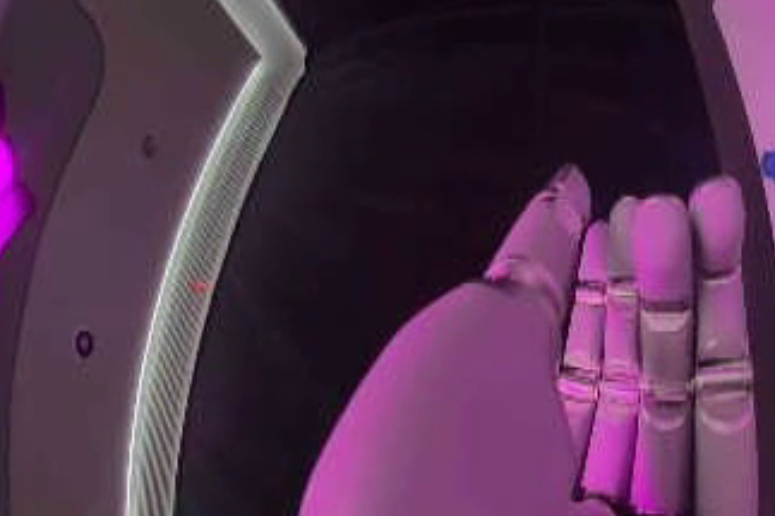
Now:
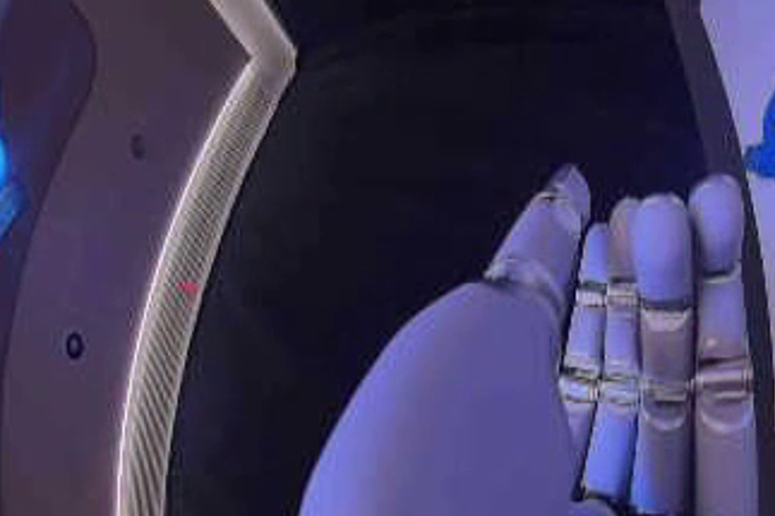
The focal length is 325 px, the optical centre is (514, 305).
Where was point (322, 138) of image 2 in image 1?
[332, 137]
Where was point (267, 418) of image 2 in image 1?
[276, 417]
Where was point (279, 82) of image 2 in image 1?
[289, 81]
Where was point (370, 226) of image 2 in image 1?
[380, 226]
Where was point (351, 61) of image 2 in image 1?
[361, 60]
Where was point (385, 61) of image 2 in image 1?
[394, 60]
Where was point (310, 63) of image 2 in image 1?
[320, 62]
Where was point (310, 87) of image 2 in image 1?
[320, 86]
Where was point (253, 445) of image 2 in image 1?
[261, 443]
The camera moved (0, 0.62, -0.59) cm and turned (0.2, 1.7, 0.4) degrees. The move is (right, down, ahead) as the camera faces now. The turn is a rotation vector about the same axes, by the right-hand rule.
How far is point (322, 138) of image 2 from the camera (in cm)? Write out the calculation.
In image 1: (332, 137)
Lens distortion: too large to triangulate
Depth ~ 98.8 cm
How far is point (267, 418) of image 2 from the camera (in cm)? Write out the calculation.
In image 1: (276, 417)
Lens distortion: too large to triangulate
Depth ~ 70.5 cm
